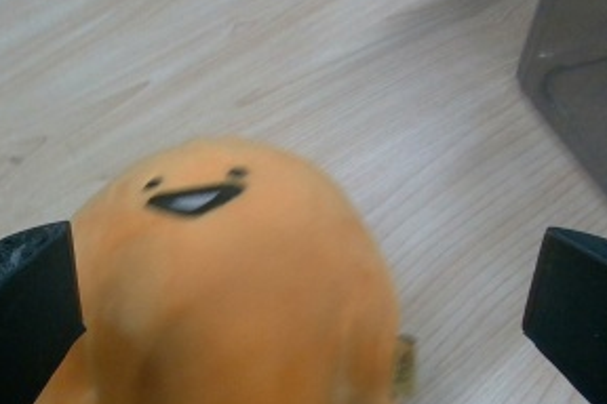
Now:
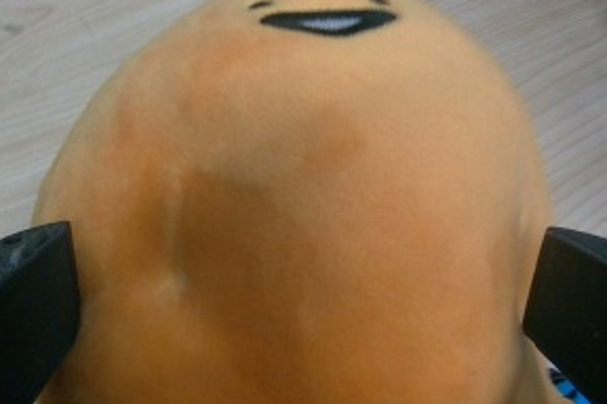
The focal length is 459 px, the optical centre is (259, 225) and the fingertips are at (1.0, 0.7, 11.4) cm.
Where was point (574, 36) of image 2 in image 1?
[487, 105]
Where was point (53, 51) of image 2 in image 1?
[46, 175]
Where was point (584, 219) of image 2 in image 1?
[488, 281]
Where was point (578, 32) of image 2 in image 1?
[491, 101]
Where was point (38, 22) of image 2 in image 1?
[35, 151]
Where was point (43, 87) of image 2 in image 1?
[39, 207]
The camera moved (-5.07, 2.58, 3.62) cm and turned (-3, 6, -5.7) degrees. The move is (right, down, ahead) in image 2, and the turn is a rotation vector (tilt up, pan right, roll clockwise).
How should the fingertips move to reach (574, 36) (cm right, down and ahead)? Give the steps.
Match in image 1: (487, 105)
Lens distortion: small
Corrected for the turn = (487, 105) rotated by (3, -6, 5.7) degrees = (444, 105)
Shift in x = 444 − 574 = -130 px
Pixels from centre = 444 − 259 = 185 px
Depth = (focal length × move right − pixels from centre × move ahead) / shift = (459 × (-5.07) − 185 × 3.62) / (-130) = (-2327.13 − 669.7) / (-130) = -2996.83 / (-130) = 23.1 cm
Right of the camera ≈ 16.0 cm
Down from the camera ≈ -9.6 cm
From the fingertips = (right, down, depth) − fingertips = (16.0, -9.6, 23.1) − (1.0, 0.7, 11.4) = (15.0, -10.3, 11.7) cm
If I closed now, would that point be between the fingertips? no
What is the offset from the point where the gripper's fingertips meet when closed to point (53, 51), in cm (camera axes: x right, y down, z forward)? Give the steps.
Match in image 1: (46, 175)
Lens distortion: small
Corrected for the turn = (46, 175) rotated by (3, -6, 5.7) degrees = (-10, 122)
Shift in y = 122 − 51 = 71 px
Pixels from centre = 122 − 225 = -103 px
Depth = (focal length × move down − pixels from centre × move ahead) / shift = (459 × 2.58 − (-103) × 3.62) / 71 = (1184.22 − (-372.86)) / 71 = 1557.08 / 71 = 21.9 cm
Right of the camera ≈ -9.9 cm
Down from the camera ≈ -8.4 cm
From the fingertips = (right, down, depth) − fingertips = (-9.9, -8.4, 21.9) − (1.0, 0.7, 11.4) = (-10.9, -9.1, 10.5) cm
If I closed now, would that point be between the fingertips? no
